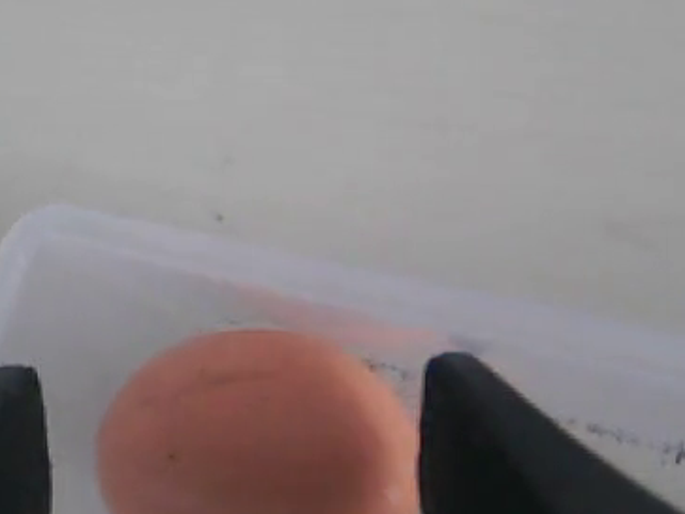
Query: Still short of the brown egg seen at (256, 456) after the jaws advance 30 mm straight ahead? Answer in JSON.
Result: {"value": false}
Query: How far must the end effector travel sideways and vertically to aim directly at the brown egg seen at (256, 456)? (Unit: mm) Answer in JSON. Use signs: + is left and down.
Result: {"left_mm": -4, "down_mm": 17}
